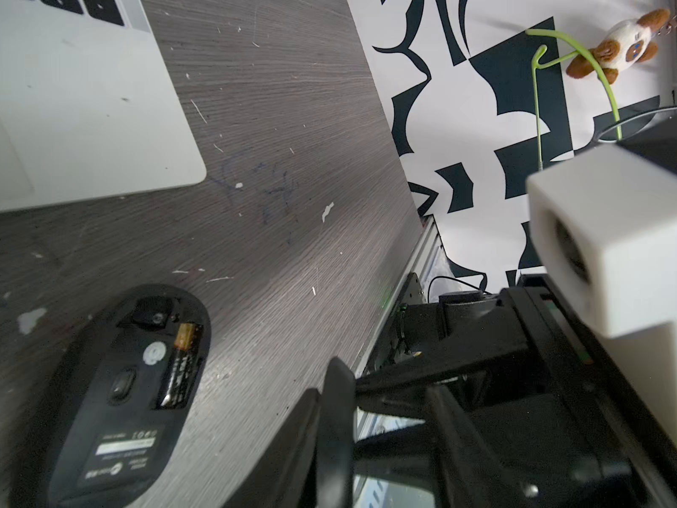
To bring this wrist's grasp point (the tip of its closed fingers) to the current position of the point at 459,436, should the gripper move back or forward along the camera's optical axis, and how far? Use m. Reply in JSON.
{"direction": "back", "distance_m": 0.027}

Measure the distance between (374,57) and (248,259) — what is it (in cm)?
52.4

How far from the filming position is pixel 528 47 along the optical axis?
440 millimetres

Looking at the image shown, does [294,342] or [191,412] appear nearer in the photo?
[191,412]

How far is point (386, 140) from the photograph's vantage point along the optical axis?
1.685 ft

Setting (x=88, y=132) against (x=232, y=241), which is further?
(x=232, y=241)

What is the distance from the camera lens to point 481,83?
49.6 centimetres

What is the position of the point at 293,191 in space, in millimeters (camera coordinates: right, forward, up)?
(-43, 292, 59)

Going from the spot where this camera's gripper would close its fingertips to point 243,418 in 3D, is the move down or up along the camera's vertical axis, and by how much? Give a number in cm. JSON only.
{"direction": "down", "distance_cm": 6.1}

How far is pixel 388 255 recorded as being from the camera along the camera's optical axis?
44.2cm

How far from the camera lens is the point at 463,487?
0.06 m

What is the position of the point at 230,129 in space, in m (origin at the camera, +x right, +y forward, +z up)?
(-0.088, 0.244, 0.097)

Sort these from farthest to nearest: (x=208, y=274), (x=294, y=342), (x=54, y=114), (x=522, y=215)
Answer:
(x=522, y=215) > (x=294, y=342) > (x=208, y=274) > (x=54, y=114)

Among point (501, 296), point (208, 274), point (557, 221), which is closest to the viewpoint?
point (557, 221)

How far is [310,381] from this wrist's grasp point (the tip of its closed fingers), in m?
0.19

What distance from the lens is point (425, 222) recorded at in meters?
0.64

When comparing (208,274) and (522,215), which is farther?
(522,215)

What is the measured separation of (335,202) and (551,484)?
30.4cm

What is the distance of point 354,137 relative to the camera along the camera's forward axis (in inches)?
16.40

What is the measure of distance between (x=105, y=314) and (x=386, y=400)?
0.13m

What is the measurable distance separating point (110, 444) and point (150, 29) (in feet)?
0.74

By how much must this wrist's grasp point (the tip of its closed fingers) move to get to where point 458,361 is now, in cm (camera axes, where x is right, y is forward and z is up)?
(3.6, 1.2, 0.8)

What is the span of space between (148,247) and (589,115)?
640 mm

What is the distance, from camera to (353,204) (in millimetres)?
382

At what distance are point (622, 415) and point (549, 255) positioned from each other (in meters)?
0.06

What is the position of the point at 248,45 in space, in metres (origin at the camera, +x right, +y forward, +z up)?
(-0.084, 0.275, 0.185)

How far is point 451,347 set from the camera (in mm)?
113
